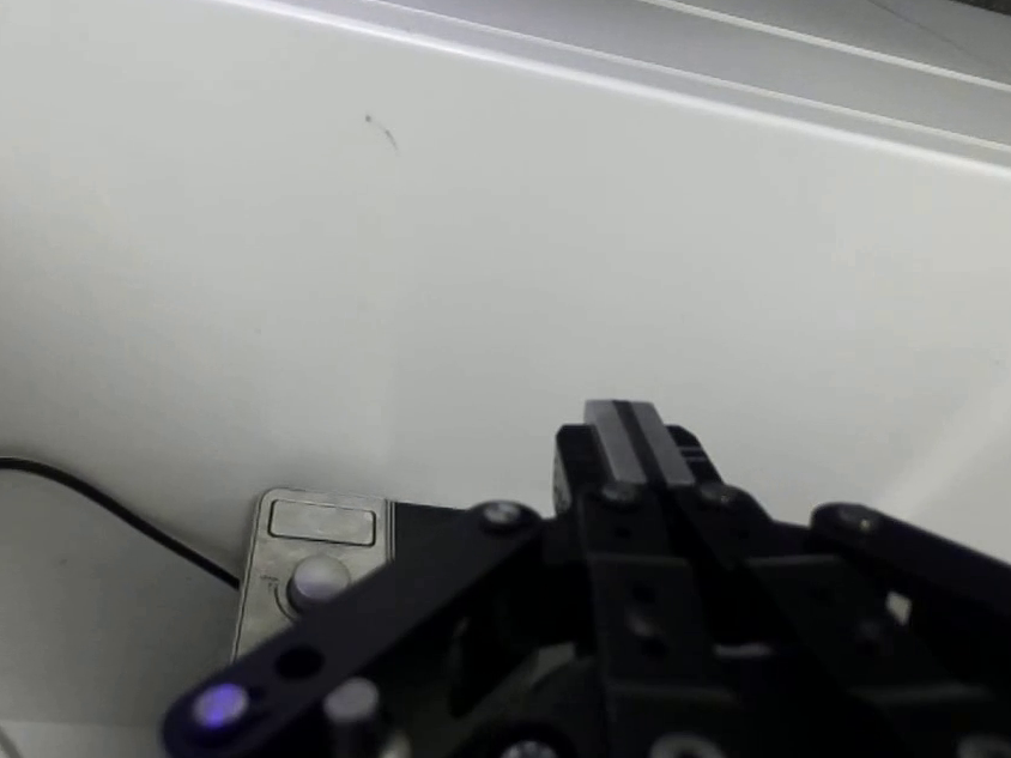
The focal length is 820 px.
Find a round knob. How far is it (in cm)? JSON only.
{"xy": [320, 577], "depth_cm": 42.6}
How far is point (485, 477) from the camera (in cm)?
51.2
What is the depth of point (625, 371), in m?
0.469
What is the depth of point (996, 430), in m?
0.523
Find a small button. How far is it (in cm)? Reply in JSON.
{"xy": [304, 521], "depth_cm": 46.8}
